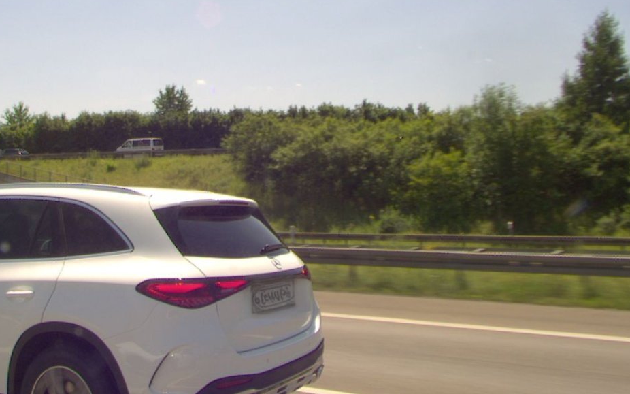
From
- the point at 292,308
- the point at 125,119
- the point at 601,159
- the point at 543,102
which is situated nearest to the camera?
the point at 292,308

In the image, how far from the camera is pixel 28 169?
54875mm

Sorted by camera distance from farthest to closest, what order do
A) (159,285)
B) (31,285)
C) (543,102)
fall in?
1. (543,102)
2. (31,285)
3. (159,285)

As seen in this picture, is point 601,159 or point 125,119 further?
point 125,119

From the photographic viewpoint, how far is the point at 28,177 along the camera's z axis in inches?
2062

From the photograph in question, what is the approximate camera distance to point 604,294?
1158cm

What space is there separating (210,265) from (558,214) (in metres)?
32.2

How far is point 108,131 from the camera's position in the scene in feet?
240

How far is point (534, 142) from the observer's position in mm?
31949

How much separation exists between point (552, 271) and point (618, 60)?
26951 mm

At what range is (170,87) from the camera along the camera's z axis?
238 ft

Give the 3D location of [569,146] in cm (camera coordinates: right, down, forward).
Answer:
(1216, -234, 3505)

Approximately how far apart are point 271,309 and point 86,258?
1236mm

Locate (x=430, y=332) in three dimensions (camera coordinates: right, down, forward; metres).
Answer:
(1.40, 1.63, 8.66)

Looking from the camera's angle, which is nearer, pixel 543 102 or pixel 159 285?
pixel 159 285

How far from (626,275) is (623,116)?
25.2 meters

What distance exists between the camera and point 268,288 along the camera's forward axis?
315 centimetres

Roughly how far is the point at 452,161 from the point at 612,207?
7.33m

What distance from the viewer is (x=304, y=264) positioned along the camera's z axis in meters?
3.26

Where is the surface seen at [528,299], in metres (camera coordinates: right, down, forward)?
(3.38, 1.60, 11.50)

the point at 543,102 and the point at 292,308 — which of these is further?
the point at 543,102

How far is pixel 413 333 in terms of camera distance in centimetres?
856

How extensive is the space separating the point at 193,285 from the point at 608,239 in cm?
3008
